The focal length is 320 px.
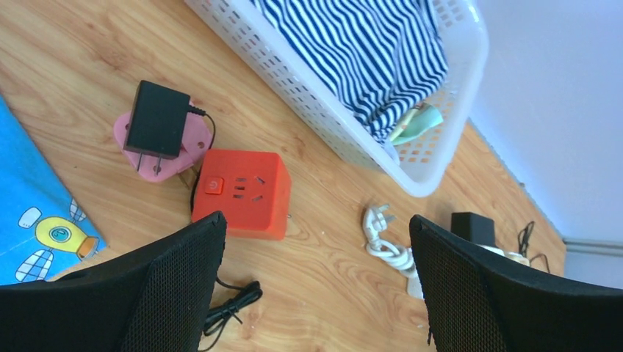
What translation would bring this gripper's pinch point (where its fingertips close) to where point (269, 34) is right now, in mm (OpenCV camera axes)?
(-31, -115, 61)

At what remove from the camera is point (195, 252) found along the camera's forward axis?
0.113 meters

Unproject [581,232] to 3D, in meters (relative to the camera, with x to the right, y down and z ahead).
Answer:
(0.670, 0.136, 0.794)

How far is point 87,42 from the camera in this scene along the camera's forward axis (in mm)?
235

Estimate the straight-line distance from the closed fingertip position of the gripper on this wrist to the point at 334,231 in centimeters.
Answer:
22.2

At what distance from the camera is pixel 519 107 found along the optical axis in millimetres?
524

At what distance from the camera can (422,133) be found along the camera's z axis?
0.337m

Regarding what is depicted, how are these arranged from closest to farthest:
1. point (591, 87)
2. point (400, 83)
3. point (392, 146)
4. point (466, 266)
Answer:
point (466, 266) → point (392, 146) → point (400, 83) → point (591, 87)

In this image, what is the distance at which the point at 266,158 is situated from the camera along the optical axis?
23.6 centimetres

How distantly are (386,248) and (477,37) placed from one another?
285 mm

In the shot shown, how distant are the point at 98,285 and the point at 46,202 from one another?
0.626 ft

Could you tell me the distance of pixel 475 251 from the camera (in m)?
0.098

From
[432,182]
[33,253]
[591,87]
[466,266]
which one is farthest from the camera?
[591,87]

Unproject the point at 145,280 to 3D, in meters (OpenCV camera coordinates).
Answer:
(-0.044, 0.026, 0.081)

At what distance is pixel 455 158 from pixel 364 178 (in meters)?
0.219

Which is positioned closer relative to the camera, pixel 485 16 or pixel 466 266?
pixel 466 266

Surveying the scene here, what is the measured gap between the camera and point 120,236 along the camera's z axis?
0.791 feet

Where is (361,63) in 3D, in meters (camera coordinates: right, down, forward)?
(0.049, -0.126, 0.345)

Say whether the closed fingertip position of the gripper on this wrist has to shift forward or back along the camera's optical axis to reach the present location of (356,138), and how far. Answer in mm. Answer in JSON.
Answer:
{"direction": "forward", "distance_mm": 104}

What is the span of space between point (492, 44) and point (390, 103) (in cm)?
22.2

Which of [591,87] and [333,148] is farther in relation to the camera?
[591,87]

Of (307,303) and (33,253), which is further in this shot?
(307,303)

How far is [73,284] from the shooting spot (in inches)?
2.58

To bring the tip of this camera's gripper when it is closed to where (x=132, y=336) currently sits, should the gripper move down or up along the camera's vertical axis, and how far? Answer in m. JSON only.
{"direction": "down", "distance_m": 0.020}

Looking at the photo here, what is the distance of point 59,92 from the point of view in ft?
0.736

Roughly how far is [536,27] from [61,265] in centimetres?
55.2

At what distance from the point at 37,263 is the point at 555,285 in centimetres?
27.2
